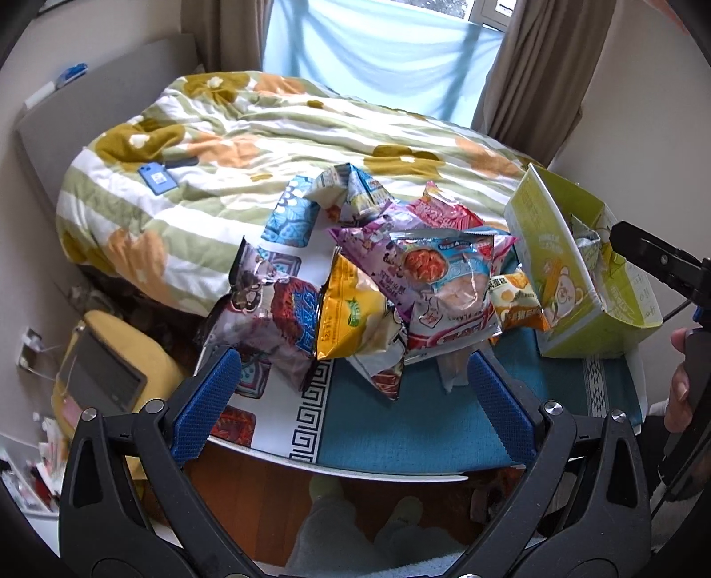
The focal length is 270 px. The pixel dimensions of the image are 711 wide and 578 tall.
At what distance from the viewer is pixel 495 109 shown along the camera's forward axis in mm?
1040

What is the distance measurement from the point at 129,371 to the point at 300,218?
551 millimetres

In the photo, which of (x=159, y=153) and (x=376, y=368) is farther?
(x=159, y=153)

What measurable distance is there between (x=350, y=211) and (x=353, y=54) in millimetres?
1245

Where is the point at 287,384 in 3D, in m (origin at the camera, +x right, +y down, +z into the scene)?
(-0.068, 0.111, 0.253)

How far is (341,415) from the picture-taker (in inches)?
9.59

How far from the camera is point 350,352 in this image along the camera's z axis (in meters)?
0.214

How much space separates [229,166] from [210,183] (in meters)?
0.102

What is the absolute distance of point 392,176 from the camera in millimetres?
773

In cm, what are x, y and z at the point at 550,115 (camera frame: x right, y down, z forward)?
(104.5, -84.3, 100.3)

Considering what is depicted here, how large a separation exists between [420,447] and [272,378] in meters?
0.167

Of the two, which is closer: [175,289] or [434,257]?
[434,257]

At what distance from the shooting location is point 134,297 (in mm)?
810

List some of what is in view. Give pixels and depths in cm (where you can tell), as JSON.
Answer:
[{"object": "green cardboard box", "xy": [577, 276], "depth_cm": 25.0}, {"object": "blue patterned cloth", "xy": [400, 436], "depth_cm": 23.6}, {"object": "laptop", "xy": [102, 378]}]

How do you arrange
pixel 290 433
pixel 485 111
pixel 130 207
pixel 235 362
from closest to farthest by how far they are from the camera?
pixel 235 362 < pixel 290 433 < pixel 130 207 < pixel 485 111

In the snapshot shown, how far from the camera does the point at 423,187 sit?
2.446 ft

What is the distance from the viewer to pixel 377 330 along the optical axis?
221mm

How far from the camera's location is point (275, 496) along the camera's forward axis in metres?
0.671
